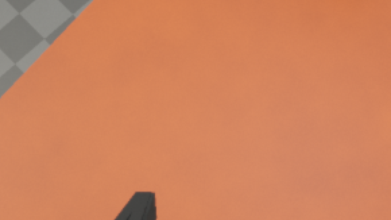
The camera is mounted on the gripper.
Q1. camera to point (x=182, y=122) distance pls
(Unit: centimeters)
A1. 29 cm

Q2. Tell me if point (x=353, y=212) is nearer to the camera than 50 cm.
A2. yes

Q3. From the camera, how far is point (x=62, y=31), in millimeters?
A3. 304 mm

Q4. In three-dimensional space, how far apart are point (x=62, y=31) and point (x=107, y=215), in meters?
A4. 0.08 m

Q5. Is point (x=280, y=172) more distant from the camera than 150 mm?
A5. yes

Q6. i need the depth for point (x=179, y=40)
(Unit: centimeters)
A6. 30 cm

